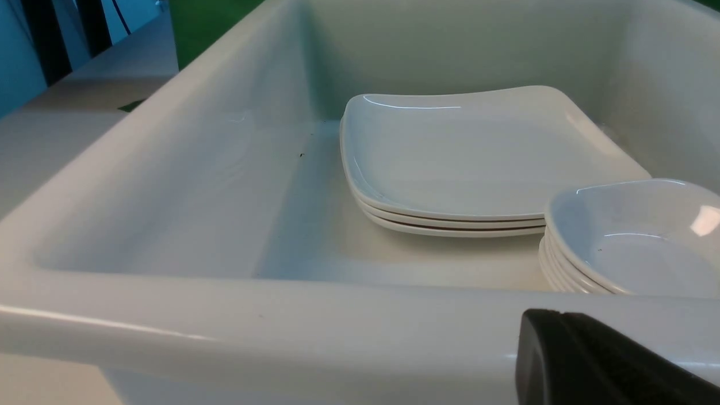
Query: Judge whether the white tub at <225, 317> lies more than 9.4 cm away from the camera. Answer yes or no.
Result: Yes
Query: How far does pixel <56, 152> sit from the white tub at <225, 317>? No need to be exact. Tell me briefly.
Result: About 52 cm apart.
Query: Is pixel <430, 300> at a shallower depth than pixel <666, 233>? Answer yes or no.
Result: Yes
